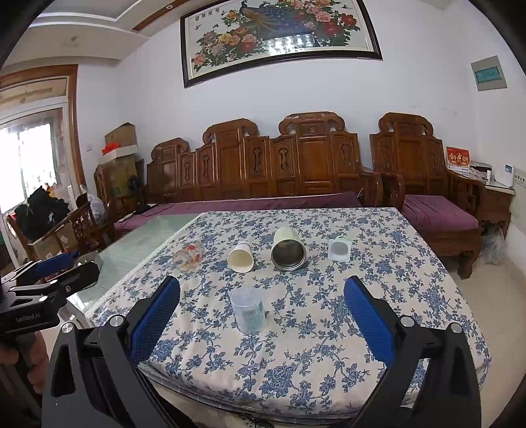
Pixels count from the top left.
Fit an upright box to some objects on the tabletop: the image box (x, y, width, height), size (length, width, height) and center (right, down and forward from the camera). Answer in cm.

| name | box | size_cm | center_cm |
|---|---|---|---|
| clear plastic cup | [230, 287, 36, 48] | [5.3, 4.7, 8.0] | [-2.5, 18.4, 34.2] |

